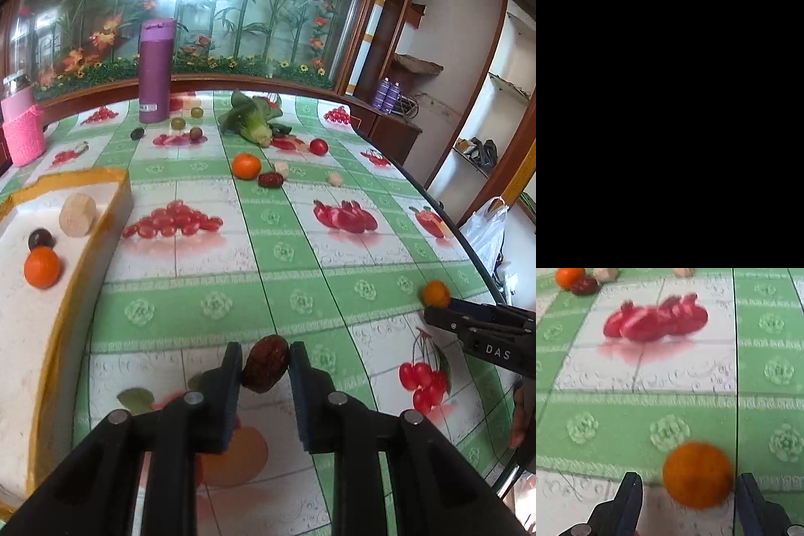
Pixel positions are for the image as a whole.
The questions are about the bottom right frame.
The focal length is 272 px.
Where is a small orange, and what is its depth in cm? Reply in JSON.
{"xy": [697, 475], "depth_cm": 12.0}
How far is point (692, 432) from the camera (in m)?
0.15
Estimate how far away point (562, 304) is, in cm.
25.2
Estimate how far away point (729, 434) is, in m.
0.15
